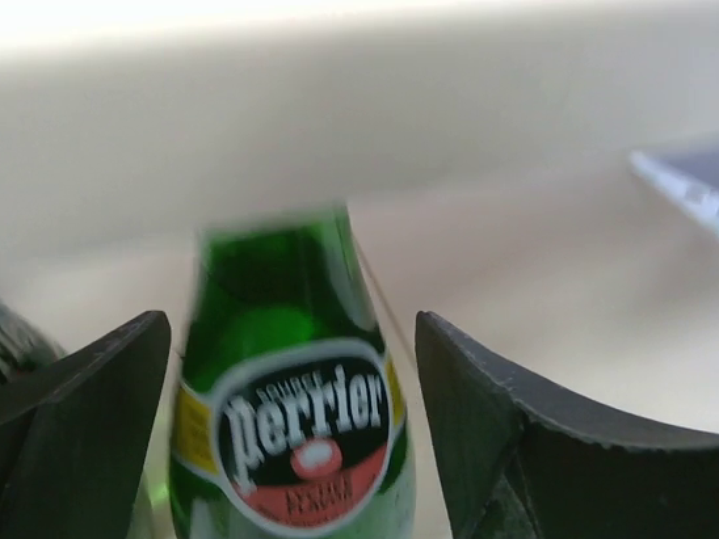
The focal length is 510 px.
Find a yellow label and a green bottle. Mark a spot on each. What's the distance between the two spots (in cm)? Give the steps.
Yellow label: at (193, 416), depth ≈ 9.8 cm
Green bottle: at (291, 459), depth ≈ 9.4 cm
Offset across the image ≈ 2.0 cm
Depth offset = 9.8 − 9.4 = 0.4 cm
Total distance = √(offset across the image² + depth offset²) = √(2.0² + 0.4²) = 2.0 cm
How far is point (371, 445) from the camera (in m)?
0.101
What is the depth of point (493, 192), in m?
0.350
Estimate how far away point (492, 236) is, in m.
0.319
